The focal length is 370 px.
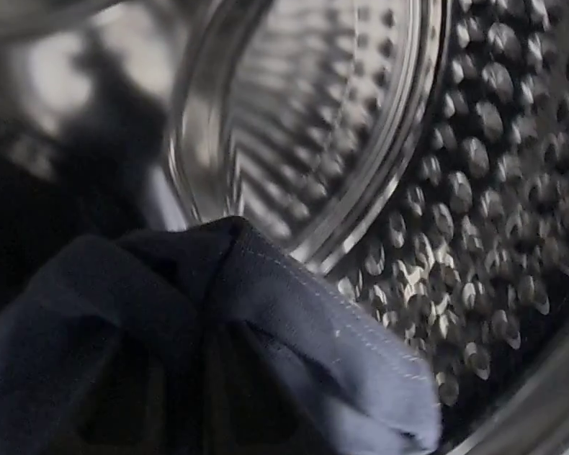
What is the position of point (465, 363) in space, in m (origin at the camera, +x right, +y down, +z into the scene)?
(0.124, 0.096, 0.259)

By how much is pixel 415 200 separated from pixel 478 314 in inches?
3.96

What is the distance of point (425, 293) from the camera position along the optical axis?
29.2 centimetres

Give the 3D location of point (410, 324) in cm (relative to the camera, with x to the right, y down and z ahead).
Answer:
(9.5, 7.4, 29.2)

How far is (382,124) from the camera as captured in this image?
31.9cm

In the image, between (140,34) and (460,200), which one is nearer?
(140,34)

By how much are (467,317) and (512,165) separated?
0.105m

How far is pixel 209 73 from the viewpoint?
0.597 ft

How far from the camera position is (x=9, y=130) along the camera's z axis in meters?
0.154

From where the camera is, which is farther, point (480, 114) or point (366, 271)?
point (366, 271)

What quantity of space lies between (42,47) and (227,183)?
5.49 inches

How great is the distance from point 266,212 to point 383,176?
4.32 inches

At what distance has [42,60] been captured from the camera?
140 mm

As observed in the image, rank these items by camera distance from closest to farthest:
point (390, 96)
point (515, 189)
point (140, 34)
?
point (140, 34) → point (515, 189) → point (390, 96)

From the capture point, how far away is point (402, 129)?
0.313 metres

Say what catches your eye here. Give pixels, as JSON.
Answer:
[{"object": "blue garment", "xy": [337, 345]}]

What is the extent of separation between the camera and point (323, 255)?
13.27 inches

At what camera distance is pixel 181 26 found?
0.522 ft
